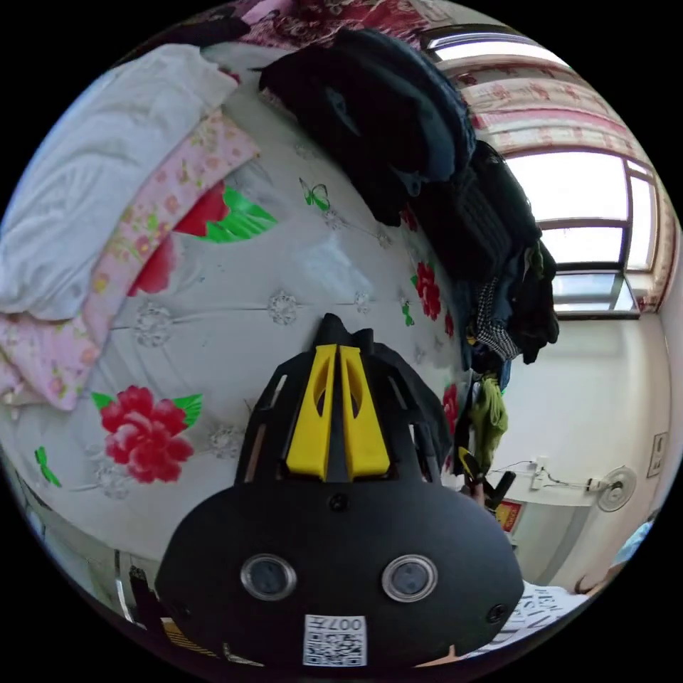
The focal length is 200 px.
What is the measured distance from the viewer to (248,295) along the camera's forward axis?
16.8cm

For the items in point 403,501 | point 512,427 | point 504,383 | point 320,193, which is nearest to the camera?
point 403,501

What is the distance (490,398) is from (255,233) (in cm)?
85.1

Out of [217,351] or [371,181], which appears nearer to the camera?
[217,351]

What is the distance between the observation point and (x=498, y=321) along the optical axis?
1.421 ft

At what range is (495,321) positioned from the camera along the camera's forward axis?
1.440 ft

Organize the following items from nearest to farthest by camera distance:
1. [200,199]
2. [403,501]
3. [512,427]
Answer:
[403,501] → [200,199] → [512,427]

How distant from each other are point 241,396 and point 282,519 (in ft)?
0.471

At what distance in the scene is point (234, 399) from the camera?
0.519 feet

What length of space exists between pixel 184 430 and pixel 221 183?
9.05 inches

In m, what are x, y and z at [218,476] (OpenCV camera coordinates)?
(-0.114, 0.118, 0.138)

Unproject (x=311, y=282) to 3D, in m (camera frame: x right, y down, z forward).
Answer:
(-0.036, -0.071, 0.216)

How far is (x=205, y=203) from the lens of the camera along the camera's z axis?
0.128 meters

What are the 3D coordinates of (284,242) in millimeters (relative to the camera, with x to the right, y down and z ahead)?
(-63, -109, 191)

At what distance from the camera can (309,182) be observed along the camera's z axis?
0.686ft

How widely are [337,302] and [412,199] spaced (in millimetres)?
385

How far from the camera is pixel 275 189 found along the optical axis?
0.178 m

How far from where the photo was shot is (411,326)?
14.90 inches

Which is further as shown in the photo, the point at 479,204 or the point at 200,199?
the point at 479,204

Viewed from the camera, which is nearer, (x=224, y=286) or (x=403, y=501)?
(x=403, y=501)

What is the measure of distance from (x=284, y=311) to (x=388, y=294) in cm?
19.5

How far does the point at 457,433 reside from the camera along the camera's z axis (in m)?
0.609

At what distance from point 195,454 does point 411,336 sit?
0.377m
